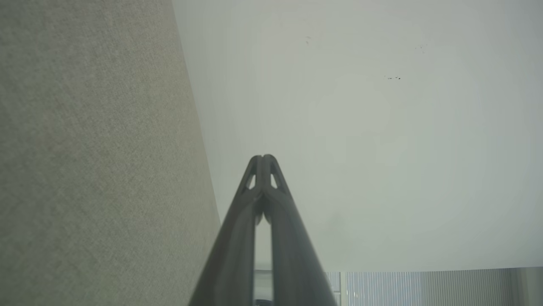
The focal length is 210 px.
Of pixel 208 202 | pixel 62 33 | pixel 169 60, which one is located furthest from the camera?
pixel 208 202

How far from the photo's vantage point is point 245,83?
59.2 cm

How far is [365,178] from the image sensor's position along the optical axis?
761 mm

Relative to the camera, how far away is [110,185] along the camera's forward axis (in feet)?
0.562

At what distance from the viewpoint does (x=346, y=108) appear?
2.049 feet

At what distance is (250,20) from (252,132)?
1.040 ft

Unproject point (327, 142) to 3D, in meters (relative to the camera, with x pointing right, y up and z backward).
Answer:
(0.189, 0.016, -0.691)

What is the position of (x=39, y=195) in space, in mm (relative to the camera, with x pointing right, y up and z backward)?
(-140, -29, -118)

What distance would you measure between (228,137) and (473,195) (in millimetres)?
915

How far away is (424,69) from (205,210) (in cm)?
64.6

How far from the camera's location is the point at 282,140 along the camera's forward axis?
0.699 m

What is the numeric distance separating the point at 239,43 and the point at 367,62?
1.111ft

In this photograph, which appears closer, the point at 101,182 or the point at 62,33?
the point at 62,33

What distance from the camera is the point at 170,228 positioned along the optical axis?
26.4cm

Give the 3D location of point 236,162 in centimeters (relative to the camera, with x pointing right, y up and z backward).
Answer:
(-12.2, -5.5, -75.6)

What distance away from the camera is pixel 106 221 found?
16.8 cm

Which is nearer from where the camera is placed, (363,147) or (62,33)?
(62,33)

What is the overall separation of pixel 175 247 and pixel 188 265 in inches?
2.50

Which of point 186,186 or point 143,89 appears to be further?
point 186,186

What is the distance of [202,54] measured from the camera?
1.802 feet

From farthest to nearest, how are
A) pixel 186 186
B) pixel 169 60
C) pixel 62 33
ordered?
pixel 186 186 > pixel 169 60 > pixel 62 33

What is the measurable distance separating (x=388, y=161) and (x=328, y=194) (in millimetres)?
251

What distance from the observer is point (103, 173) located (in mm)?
164
